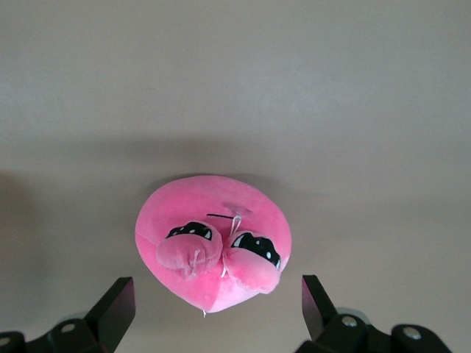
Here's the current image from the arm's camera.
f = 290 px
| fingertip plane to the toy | 8.1 cm |
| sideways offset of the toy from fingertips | 0.8 cm to the left |
